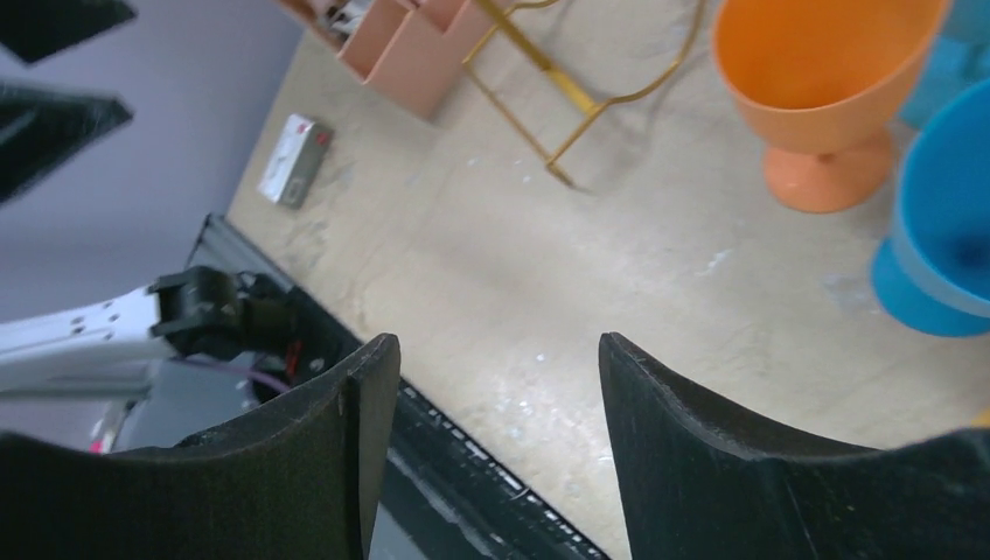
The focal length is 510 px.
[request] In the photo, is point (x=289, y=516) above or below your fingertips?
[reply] Below
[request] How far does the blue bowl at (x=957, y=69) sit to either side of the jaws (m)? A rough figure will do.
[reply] 0.28 metres to the right
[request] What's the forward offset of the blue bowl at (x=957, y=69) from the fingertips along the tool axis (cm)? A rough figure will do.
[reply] Approximately 21 centimetres
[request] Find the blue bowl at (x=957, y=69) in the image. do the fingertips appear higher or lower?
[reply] Lower
